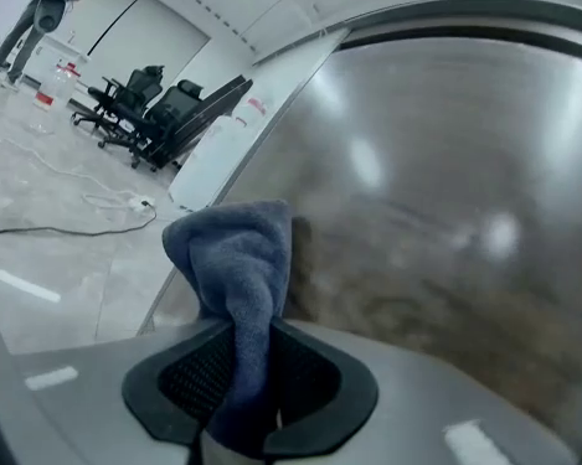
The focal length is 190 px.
### distance from camera to the cloth at x=238, y=273? Give it in mm. A rough figure will do. Just the number.
97

### Give me the range from the camera to the point at x=215, y=165. Give it in mm. A rough figure will do. Just the number.
1282

### Report the depth value at the point at x=372, y=335. Give it in mm. A rough figure will do. Just the number.
74

### I'm checking: the point at x=289, y=241 further than 60 millimetres from the camera? Return a boolean.
True

### If I'm looking through this camera, how far away is the point at x=206, y=230? Give it in mm. A rough figure will do. Just the number.
107

### Give the depth of the point at x=165, y=144 relative to the camera. Give it in mm. A rough figure will do. Just the number.
1684

### Could you work out the distance between the point at x=215, y=165 and the cloth at x=238, y=273? Give it in mm. A rough figure will do. Just the number.
1406

### Please determine how far apart the point at x=165, y=144 and the point at x=206, y=230 are. Give it in mm. A rough figure will do. Just the number.
2300

